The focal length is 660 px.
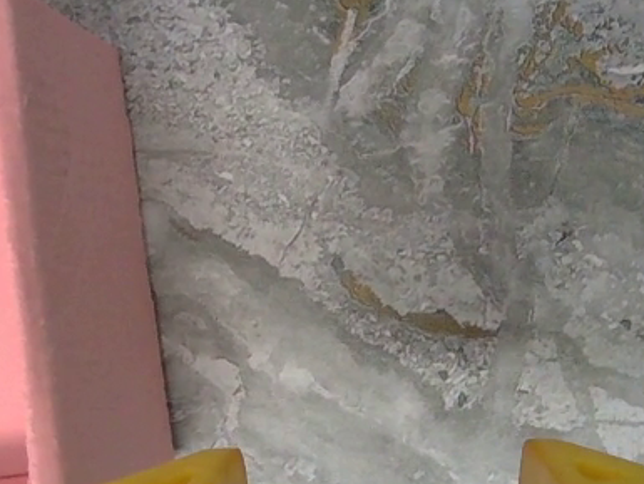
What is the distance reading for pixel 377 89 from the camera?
0.485ft

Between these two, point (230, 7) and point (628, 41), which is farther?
point (230, 7)

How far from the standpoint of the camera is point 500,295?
0.462ft

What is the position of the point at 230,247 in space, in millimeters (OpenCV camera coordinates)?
(-22, 1, 158)

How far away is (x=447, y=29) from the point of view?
0.14 metres

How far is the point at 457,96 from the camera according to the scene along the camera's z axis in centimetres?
14.3

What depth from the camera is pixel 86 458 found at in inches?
5.03

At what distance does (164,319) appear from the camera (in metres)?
0.16

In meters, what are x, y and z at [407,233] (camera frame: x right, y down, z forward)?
(0.019, -0.002, 0.146)

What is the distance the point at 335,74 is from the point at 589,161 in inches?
2.37

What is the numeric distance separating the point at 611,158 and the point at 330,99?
0.209ft

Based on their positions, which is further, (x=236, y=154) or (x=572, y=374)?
(x=236, y=154)

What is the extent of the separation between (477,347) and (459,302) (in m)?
0.01

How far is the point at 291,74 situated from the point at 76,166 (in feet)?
0.17

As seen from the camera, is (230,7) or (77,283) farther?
(230,7)

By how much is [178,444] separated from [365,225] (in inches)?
2.77

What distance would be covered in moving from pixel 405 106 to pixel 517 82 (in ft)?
0.08

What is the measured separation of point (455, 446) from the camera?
0.472ft

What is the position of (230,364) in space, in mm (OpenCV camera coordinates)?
(-22, 29, 158)

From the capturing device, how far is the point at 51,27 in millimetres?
137

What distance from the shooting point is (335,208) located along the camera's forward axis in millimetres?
151
